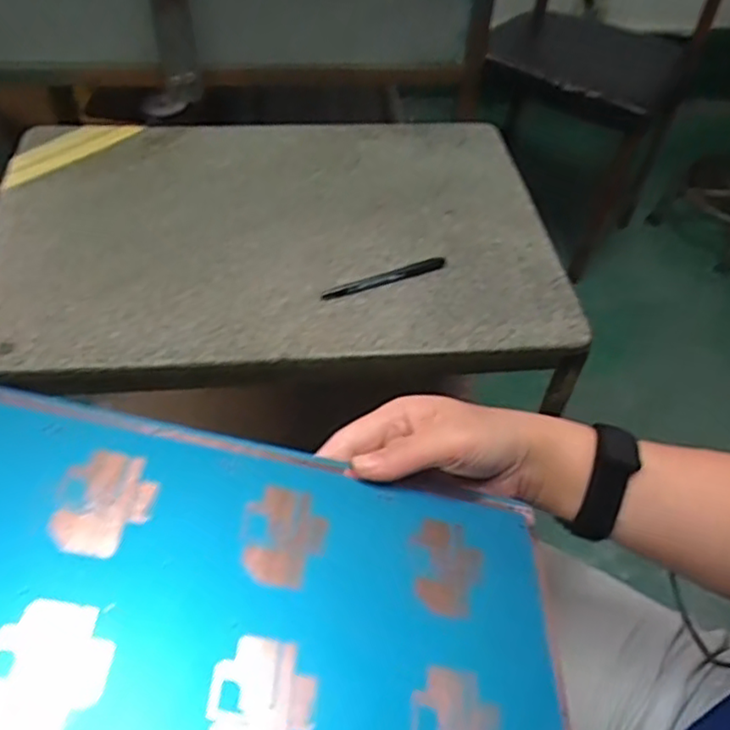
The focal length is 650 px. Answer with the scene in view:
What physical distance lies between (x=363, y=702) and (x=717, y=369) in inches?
49.99

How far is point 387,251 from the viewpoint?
0.69m

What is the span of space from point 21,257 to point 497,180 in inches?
20.59

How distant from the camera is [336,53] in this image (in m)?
0.93

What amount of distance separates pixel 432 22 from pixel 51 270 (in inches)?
20.68

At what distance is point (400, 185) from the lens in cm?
78.0

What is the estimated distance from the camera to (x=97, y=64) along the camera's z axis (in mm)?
792

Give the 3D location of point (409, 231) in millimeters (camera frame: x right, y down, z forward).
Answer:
(50, -147, 720)

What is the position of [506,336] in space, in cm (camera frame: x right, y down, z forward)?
(13.4, -2.7, 61.9)

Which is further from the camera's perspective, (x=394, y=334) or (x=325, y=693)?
(x=394, y=334)

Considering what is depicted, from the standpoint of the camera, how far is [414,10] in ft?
2.55

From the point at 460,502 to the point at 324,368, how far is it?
0.27 m

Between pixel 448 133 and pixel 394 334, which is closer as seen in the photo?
pixel 394 334

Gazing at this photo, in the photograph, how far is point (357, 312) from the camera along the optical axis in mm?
629

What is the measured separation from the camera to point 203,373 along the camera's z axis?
1.958ft

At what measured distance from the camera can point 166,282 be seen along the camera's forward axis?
0.65 metres

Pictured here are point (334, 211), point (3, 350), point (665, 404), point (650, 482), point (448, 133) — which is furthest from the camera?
point (665, 404)

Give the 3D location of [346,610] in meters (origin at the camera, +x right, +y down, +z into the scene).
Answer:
(-0.009, 0.117, 0.310)

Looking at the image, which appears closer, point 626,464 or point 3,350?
point 626,464

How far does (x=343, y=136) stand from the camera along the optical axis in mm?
820

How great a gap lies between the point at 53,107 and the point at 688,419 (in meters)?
1.40

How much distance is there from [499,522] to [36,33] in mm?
771

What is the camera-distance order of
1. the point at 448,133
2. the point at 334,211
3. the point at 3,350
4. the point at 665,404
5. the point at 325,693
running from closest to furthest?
the point at 325,693 < the point at 3,350 < the point at 334,211 < the point at 448,133 < the point at 665,404
